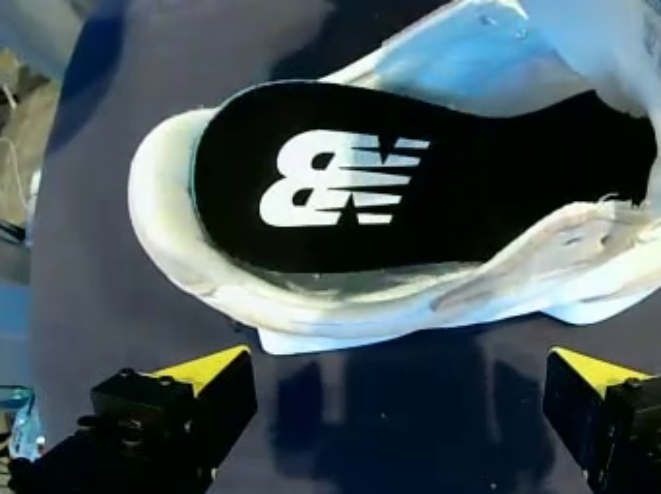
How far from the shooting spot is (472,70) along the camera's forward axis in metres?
0.123

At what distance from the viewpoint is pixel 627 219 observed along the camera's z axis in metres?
0.081

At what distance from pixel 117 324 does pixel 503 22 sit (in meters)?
0.252

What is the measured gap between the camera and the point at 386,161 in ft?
0.424

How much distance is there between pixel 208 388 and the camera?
3.35 inches

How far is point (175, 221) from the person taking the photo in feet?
0.332

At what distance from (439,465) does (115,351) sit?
195mm

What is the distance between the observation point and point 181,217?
0.102m

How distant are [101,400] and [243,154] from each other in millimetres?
74

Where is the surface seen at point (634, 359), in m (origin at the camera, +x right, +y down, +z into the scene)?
(0.152, 0.063, 0.161)

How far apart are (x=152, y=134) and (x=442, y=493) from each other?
0.196 metres

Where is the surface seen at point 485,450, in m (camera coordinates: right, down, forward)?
(0.071, 0.102, 0.172)

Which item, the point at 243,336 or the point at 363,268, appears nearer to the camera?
the point at 363,268

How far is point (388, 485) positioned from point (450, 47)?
0.638 ft

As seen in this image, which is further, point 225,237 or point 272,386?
point 272,386

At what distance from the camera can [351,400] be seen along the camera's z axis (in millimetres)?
191

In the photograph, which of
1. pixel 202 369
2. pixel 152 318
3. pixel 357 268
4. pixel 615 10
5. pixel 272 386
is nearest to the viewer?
pixel 615 10

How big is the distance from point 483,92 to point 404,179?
4.4cm

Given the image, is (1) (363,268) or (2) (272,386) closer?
(1) (363,268)

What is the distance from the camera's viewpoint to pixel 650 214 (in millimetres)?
78

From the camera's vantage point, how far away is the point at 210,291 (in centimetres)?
11.2

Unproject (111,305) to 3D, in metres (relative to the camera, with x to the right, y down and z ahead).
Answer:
(-0.140, 0.039, 0.231)

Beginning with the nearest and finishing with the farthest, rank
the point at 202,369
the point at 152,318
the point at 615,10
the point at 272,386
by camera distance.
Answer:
the point at 615,10, the point at 202,369, the point at 272,386, the point at 152,318
